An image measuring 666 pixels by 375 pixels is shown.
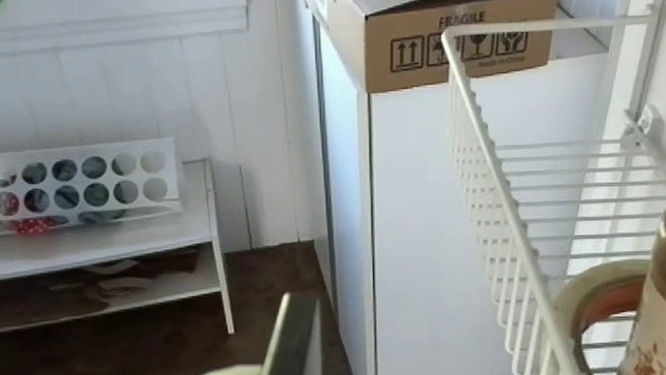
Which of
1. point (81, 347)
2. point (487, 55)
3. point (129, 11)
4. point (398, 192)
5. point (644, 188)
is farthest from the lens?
point (81, 347)

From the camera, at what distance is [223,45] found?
1573mm

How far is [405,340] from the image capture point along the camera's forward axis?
1302mm

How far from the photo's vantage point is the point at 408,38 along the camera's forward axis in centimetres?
92.8

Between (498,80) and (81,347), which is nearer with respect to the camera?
(498,80)

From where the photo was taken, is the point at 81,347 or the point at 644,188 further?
the point at 81,347

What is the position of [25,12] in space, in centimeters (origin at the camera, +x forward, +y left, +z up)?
(147.7, 57.1, 32.4)

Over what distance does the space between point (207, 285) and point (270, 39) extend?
0.537 m

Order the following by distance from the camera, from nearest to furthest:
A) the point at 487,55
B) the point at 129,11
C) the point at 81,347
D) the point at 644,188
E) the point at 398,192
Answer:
the point at 644,188, the point at 487,55, the point at 398,192, the point at 129,11, the point at 81,347

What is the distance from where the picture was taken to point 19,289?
5.538 feet

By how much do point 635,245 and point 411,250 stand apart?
766 millimetres

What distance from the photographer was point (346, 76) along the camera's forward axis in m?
1.055

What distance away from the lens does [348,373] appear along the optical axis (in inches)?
64.03

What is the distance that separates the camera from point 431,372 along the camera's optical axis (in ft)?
4.519

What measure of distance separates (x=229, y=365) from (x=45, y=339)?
1.418ft

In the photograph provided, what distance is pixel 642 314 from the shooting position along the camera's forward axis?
225mm

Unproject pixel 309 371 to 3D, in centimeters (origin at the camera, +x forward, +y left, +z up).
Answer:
(12.8, 0.4, -3.1)

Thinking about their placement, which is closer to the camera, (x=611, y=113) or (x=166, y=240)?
(x=611, y=113)

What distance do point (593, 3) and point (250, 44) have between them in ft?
2.576

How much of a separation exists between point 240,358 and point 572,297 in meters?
1.481

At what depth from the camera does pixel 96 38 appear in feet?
5.010

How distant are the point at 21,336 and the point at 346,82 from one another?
1127 millimetres

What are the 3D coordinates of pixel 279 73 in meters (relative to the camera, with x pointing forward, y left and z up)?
(1.625, 0.111, 0.238)
